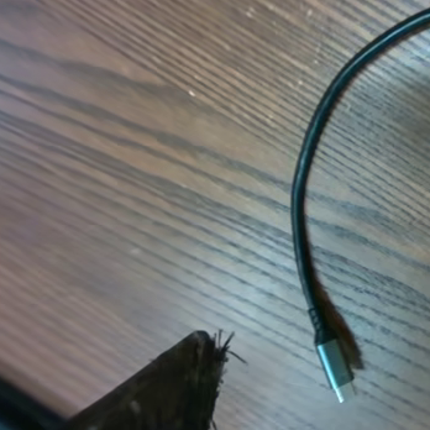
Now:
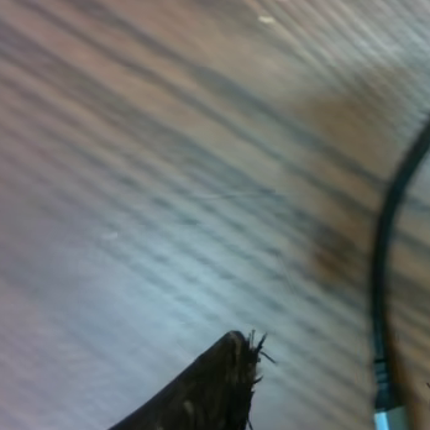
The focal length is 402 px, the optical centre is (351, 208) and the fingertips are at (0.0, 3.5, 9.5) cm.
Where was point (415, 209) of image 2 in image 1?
[316, 199]
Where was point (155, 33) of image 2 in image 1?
[131, 118]
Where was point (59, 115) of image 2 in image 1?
[92, 180]
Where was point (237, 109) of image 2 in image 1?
[189, 154]
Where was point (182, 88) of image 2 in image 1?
[154, 148]
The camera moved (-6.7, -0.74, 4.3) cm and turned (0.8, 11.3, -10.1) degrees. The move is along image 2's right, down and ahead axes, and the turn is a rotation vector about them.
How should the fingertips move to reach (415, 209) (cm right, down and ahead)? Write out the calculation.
Same point in image 1: (316, 199)
Lens distortion: small
Without the rotation = (316, 199) rotated by (-0.8, -11.3, 10.1) degrees = (236, 191)
Disparity in x = 236 - 415 = -179 px
Pixels from centre = 236 - 351 = -115 px
Depth = (focal length * move right - pixels from centre * move ahead) / disparity = (402 * (-6.7) - (-115) * 4.3) / (-179) = (-2693.4 - (-494.5)) / (-179) = -2198.9 / (-179) = 12.3 cm
Right of the camera = (x - centre x) * depth / focal length = (415 - 351) * 12.3 / 402 = 2.0 cm
Down from the camera = (y - centre y) * depth / focal length = (209 - 208) * 12.3 / 402 = 0.0 cm
From the fingertips = (right, down, depth) - fingertips = (2.0, 0.0, 12.3) - (0.0, 3.5, 9.5) = (2.0, -3.5, 2.8) cm
If I closed now, would that point be between the fingertips? no
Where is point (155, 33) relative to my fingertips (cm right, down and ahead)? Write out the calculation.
Same point in image 1: (131, 118)
Lens distortion: small
Without the rotation = (131, 118) rotated by (-0.8, -11.3, 10.1) degrees = (38, 62)
Disparity in x = 38 - 155 = -117 px
Pixels from centre = 38 - 351 = -313 px
Depth = (focal length * move right - pixels from centre * move ahead) / disparity = (402 * (-6.7) - (-313) * 4.3) / (-117) = (-2693.4 - (-1345.9)) / (-117) = -1347.5 / (-117) = 11.5 cm
Right of the camera = (x - centre x) * depth / focal length = (155 - 351) * 11.5 / 402 = -5.6 cm
Down from the camera = (y - centre y) * depth / focal length = (33 - 208) * 11.5 / 402 = -5.0 cm
From the fingertips = (right, down, depth) - fingertips = (-5.6, -5.0, 11.5) - (0.0, 3.5, 9.5) = (-5.6, -8.5, 2.0) cm
If I closed now, would that point be between the fingertips? no
